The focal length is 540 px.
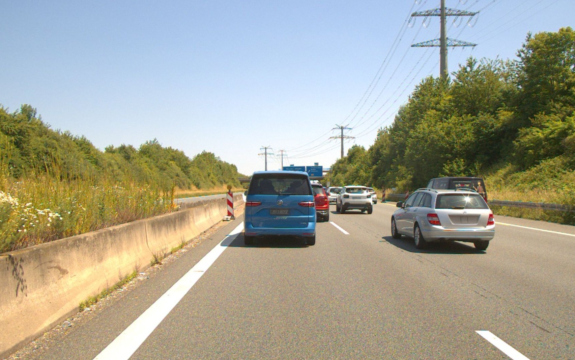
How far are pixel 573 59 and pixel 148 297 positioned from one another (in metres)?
45.9

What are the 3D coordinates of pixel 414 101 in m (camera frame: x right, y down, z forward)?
(17.39, -10.21, 74.48)

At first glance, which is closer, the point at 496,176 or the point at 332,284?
the point at 332,284

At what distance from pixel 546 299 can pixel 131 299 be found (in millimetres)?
5647

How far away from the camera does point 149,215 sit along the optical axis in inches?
471

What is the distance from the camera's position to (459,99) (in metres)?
58.9

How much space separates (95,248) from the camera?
764cm

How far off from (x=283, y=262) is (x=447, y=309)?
4.57 metres

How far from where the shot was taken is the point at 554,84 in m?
48.6

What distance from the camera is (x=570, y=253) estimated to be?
12.5 m

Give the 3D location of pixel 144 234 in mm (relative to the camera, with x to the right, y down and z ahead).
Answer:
(-2723, 991, 10425)

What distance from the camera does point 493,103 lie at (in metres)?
55.0

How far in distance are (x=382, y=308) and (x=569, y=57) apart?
44260 millimetres

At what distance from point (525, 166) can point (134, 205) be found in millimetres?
34427

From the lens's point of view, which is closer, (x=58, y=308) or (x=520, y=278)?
(x=58, y=308)

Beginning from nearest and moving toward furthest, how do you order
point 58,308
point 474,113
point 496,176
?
point 58,308
point 496,176
point 474,113

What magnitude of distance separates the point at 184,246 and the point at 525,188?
23.0 meters

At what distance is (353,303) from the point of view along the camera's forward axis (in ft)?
23.4

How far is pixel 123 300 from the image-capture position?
728 centimetres

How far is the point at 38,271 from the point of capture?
5.80 m

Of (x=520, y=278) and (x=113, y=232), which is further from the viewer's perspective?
(x=520, y=278)

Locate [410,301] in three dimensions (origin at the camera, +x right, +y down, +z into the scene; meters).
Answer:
(1.65, 1.56, 7.30)

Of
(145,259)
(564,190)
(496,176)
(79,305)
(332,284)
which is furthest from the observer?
(496,176)
